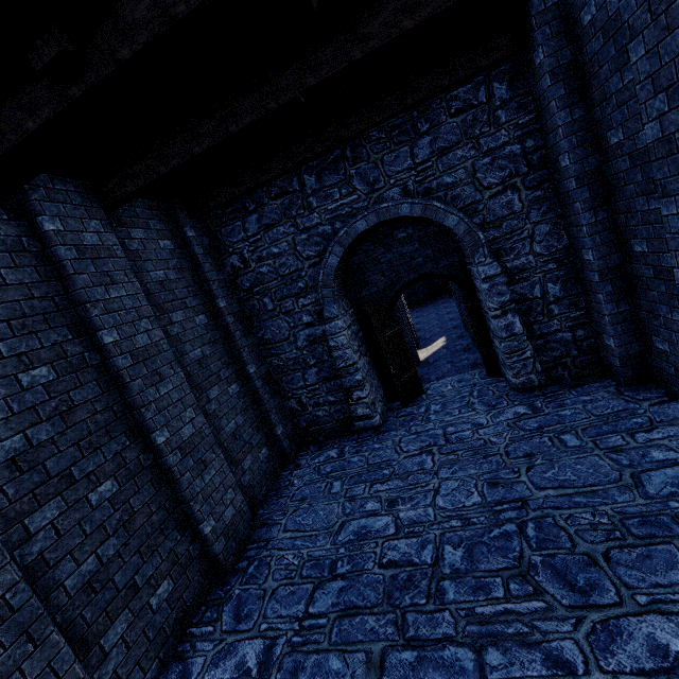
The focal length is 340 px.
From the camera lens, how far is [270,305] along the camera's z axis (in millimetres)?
7434

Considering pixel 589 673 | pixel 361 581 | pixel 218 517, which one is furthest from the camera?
pixel 218 517

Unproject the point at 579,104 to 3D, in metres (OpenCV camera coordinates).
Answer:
(3.45, -3.37, 4.87)

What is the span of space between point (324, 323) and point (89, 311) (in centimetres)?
411

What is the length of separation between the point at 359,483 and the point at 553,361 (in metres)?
4.33

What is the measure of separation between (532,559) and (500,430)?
8.41 ft

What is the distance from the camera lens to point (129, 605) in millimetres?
3844

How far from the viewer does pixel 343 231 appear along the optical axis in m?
6.62

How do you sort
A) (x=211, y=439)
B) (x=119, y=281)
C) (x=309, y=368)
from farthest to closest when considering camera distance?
(x=309, y=368) → (x=211, y=439) → (x=119, y=281)

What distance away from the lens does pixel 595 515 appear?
12.4 ft

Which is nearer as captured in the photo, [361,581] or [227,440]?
[361,581]

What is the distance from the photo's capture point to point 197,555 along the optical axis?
15.9 feet

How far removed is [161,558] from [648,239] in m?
7.61

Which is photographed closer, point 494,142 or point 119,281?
point 119,281

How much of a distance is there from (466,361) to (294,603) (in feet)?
23.8

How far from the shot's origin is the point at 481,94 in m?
5.67

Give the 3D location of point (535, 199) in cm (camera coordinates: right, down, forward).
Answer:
(340, -242, 589)

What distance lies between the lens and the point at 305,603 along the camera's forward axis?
4102 mm

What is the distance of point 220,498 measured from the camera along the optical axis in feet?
17.4

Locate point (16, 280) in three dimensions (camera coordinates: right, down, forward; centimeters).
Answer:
(-362, -66, 380)

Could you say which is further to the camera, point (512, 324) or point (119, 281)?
point (512, 324)

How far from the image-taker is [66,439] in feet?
12.4

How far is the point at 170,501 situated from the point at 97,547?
1.04m
